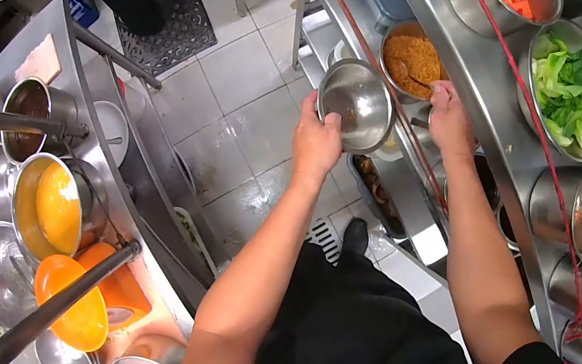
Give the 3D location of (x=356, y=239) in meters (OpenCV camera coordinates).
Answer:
(0.306, 0.267, 1.501)

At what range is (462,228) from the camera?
400 millimetres

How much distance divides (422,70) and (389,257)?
115.0 cm

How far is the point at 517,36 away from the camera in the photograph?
295 mm

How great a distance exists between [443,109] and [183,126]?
128.1 cm

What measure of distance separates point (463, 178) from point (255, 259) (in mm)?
309

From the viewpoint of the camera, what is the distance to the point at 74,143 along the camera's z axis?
553 millimetres

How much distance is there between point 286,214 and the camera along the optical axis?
0.426m

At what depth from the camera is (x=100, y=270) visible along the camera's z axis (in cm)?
43.2

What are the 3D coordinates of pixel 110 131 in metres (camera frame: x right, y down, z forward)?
(-0.555, -0.158, 0.885)

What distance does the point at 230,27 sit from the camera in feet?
4.785

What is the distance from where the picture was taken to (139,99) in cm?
116.0

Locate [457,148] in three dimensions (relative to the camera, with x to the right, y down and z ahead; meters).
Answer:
(0.239, -0.053, 0.432)

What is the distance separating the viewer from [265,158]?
149.6 cm

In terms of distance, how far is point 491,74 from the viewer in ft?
1.051

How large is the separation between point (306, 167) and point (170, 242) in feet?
1.888
